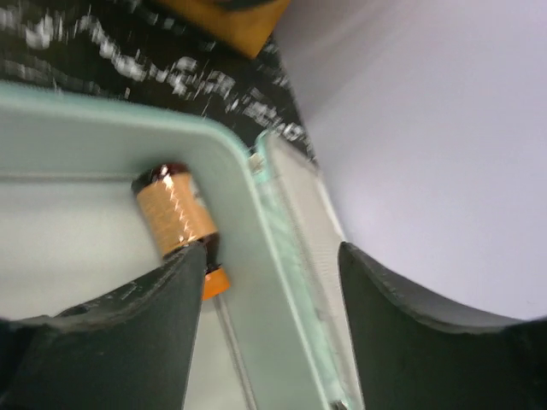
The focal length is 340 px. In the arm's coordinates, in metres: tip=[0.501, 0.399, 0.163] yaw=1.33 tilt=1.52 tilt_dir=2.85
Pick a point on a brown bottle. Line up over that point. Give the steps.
Brown bottle: at (169, 200)
Going straight down, the gripper lands at: (144, 319)
Error right in the picture ≈ -0.018 m, after correcting for the viewing angle (in raw pixels, the point is right of the landing spot)
Error up in the picture ≈ 0.069 m
Picture right, in the arm's axes = (cos(yaw), sin(yaw)) = (cos(1.33), sin(1.33)) = (0.238, 0.971)
Picture up, in the arm's axes = (-sin(yaw), cos(yaw)) = (-0.971, 0.238)
Move = error right × picture right + error up × picture up = -0.018 × (0.238, 0.971) + 0.069 × (-0.971, 0.238) = (-0.071, -0.001) m
New position = tip + move = (0.501, 0.399) + (-0.071, -0.001) = (0.430, 0.398) m
Length of the move = √((-0.071)² + (-0.001)²) = 0.071 m
Lined up already (within 0.02 m)? 0.071 ≥ 0.02, so no
